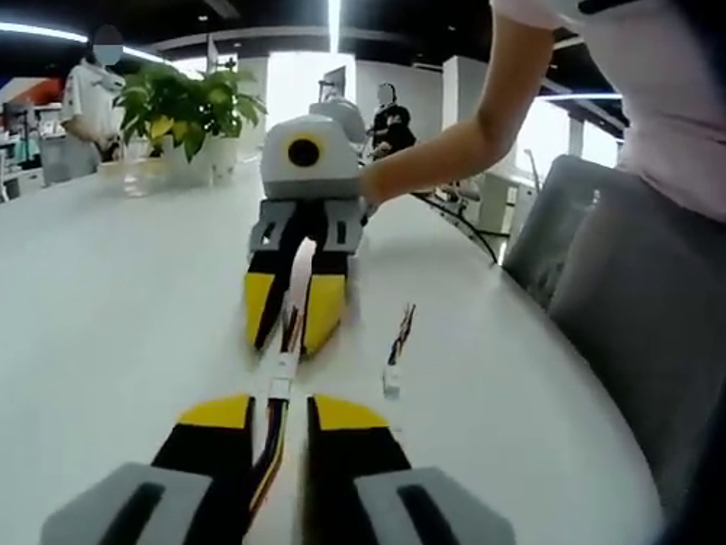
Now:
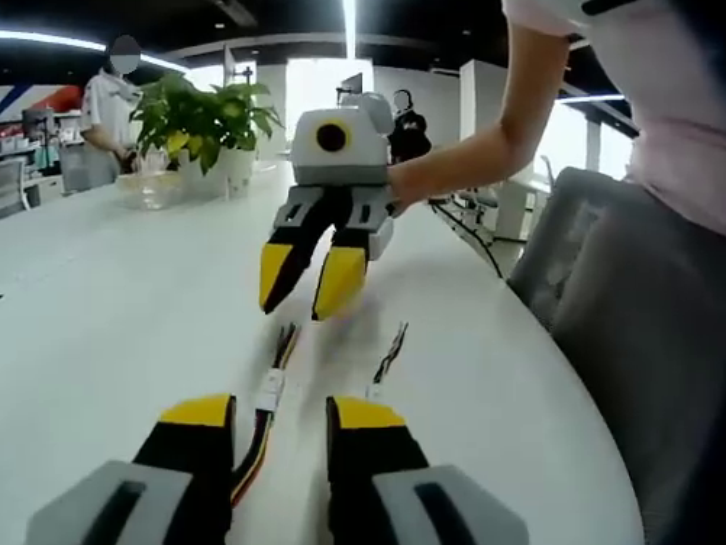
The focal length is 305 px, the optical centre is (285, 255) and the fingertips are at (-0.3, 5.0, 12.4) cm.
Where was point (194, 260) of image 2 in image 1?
[181, 246]
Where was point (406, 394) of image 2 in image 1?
[417, 380]
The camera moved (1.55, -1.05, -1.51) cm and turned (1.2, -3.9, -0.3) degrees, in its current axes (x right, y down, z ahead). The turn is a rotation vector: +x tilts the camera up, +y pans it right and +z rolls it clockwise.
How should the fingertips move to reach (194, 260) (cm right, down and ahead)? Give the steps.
In image 1: (181, 246)
Lens distortion: too large to triangulate
Estimated depth ~ 36.3 cm
Right of the camera ~ -11.1 cm
Down from the camera ~ 0.6 cm
From the fingertips = (right, down, depth) - fingertips = (-11.1, 0.6, 36.3) - (-0.3, 5.0, 12.4) = (-10.8, -4.4, 23.9) cm
Is that point where the fingertips would close? no
